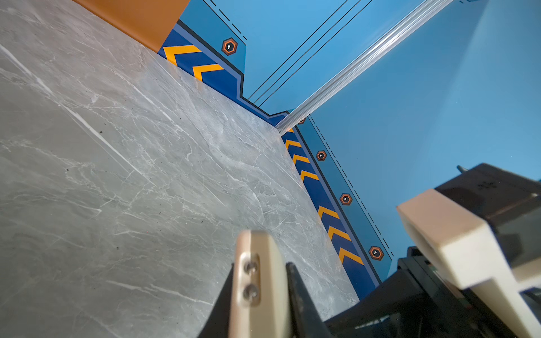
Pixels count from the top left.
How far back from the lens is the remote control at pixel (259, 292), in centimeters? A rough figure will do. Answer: The camera is 6 cm from the remote control at pixel (259, 292).
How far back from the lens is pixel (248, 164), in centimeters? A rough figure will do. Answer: The camera is 50 cm from pixel (248, 164).
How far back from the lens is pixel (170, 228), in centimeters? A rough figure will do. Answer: The camera is 25 cm from pixel (170, 228).
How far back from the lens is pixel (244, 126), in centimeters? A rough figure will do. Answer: The camera is 60 cm from pixel (244, 126).
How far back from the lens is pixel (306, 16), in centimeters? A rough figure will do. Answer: The camera is 54 cm from pixel (306, 16).
